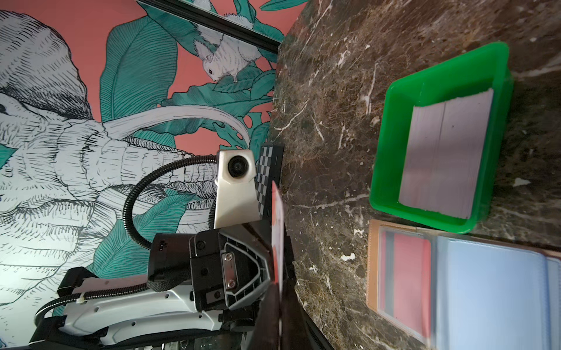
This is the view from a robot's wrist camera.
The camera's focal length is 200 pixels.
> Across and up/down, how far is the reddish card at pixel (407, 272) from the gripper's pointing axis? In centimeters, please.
13.5 centimeters to the right; 8.5 centimeters down.
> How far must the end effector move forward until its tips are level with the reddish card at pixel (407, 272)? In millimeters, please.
About 83 millimeters.
